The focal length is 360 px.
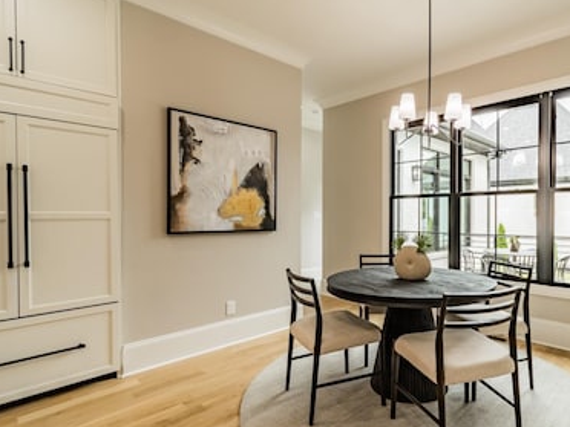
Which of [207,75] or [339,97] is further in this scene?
[339,97]

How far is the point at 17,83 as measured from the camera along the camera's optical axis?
2.65m

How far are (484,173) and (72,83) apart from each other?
361 cm

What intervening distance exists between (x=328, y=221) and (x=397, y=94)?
78.6 inches

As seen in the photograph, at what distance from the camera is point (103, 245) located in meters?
2.91

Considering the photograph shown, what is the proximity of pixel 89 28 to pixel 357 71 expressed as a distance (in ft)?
8.55

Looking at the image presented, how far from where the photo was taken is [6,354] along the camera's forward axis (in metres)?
2.62

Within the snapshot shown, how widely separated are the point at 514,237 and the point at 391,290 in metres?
2.15

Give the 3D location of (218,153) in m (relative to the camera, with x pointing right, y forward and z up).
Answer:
(-0.52, 3.38, 0.52)

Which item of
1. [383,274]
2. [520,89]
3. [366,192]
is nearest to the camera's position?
[383,274]

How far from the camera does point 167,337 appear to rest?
315 centimetres

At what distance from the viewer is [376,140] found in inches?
178

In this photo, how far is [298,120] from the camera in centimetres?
398

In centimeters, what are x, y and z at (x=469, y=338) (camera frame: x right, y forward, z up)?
(103, 182, -70)

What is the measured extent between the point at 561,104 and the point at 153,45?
3.47 metres

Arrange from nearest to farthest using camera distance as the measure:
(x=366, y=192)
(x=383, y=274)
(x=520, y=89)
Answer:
(x=383, y=274) < (x=520, y=89) < (x=366, y=192)

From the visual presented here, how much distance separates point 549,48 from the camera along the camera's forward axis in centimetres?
285

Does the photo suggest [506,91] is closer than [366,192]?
Yes

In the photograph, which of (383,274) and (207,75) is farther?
(207,75)

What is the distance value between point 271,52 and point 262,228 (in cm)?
176

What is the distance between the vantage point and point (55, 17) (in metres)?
2.77

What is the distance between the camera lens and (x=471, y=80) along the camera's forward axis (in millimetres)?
3482

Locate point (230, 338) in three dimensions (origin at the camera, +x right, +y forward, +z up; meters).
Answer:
(-0.44, 3.46, -1.14)
